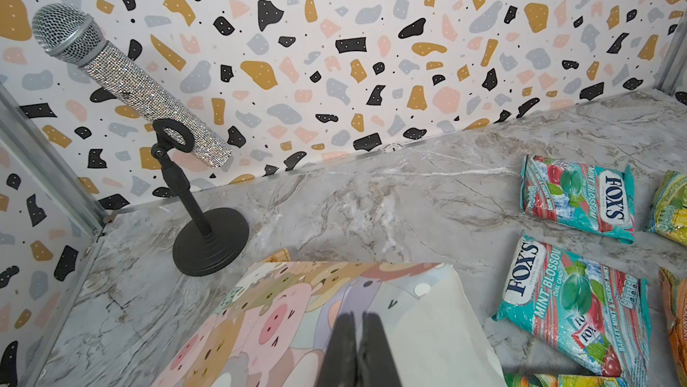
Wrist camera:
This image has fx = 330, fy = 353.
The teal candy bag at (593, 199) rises 3.8 centimetres from the table.
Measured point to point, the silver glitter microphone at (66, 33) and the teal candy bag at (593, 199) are 64.9 centimetres apart.
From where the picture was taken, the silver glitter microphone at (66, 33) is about 30.3 centimetres away.
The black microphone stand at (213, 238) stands 20.3 centimetres high.
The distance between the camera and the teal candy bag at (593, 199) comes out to 47.1 centimetres.
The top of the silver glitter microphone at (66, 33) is 34.2 centimetres above the table.
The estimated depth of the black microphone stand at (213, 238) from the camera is 50.8 centimetres.
